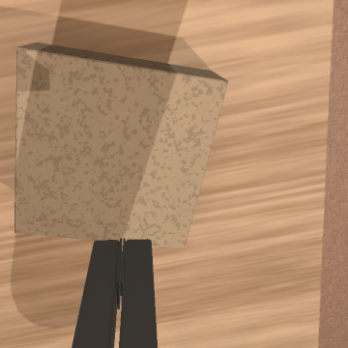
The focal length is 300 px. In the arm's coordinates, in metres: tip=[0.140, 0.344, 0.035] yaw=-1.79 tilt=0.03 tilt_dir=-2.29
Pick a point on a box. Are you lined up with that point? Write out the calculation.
Box: at (110, 144)
Going straight down, the gripper lands at: (125, 155)
Error right in the image ≈ -0.008 m
Error up in the image ≈ 0.007 m
Image right, in the arm's axes = (cos(yaw), sin(yaw)) = (cos(-1.79), sin(-1.79)) = (-0.217, -0.976)
Image up, in the arm's axes = (-sin(yaw), cos(yaw)) = (0.976, -0.217)
Move = error right · image right + error up · image up = -0.008 · (-0.217, -0.976) + 0.007 · (0.976, -0.217) = (0.009, 0.006) m
New position = tip + move = (0.140, 0.344) + (0.009, 0.006) = (0.149, 0.350) m
Length of the move = √(0.009² + 0.006²) = 0.011 m
Lined up (within 0.02 m)? 0.011 < 0.02, so yes
